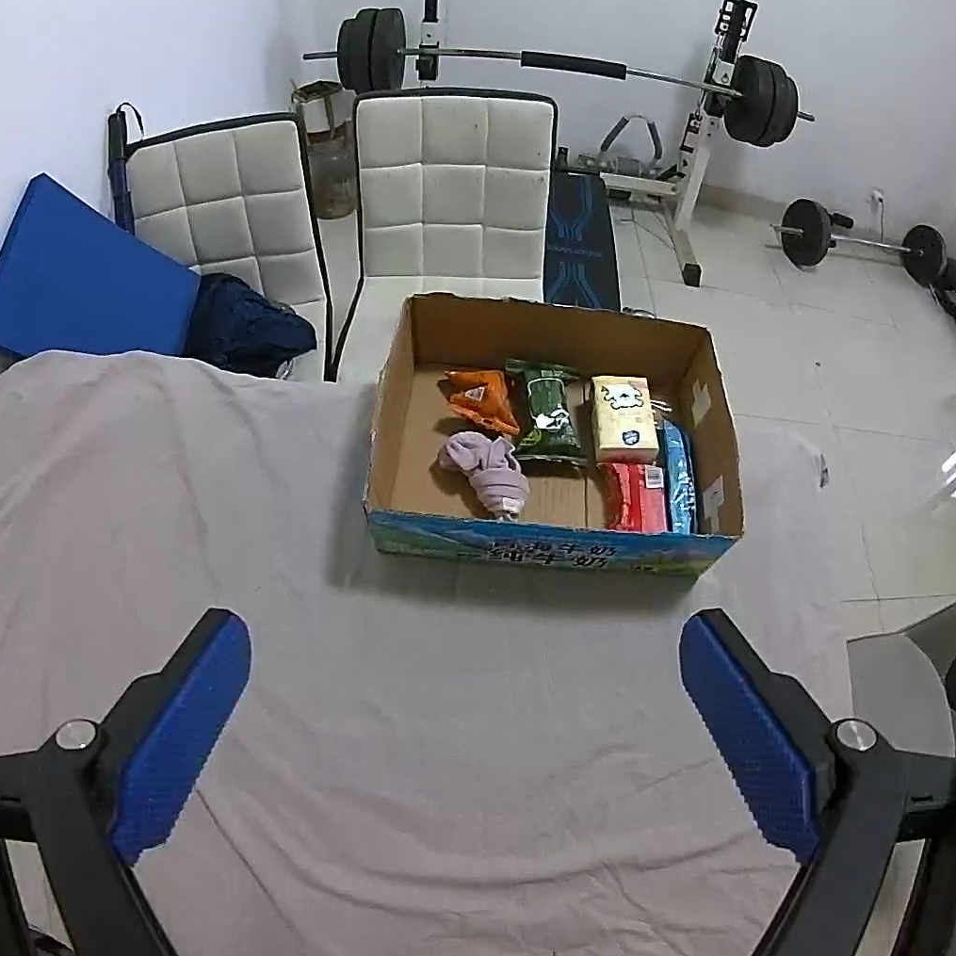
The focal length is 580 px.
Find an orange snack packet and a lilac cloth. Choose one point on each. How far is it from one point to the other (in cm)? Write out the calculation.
Orange snack packet: pixel (476, 394), depth ≈ 59.9 cm
Lilac cloth: pixel (492, 466), depth ≈ 56.2 cm
Gap across the image ≈ 7.5 cm
Depth gap = 59.9 − 56.2 = 3.7 cm
Total distance = √(gap across the image² + depth gap²) = √(7.5² + 3.7²) = 8.4 cm
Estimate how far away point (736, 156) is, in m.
1.998
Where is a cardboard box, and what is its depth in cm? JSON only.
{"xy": [418, 495], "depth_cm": 59.0}
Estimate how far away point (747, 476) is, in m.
0.618
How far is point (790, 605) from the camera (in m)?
0.531
